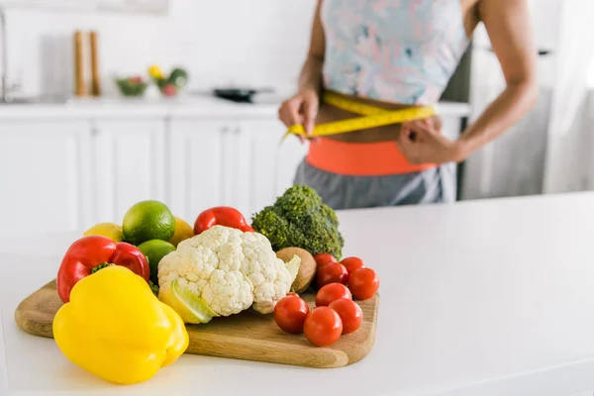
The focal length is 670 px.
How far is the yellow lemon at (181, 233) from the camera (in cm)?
114.3
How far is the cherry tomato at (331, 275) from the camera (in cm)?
101.8
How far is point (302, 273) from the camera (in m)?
1.009
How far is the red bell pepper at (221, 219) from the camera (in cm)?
110.4
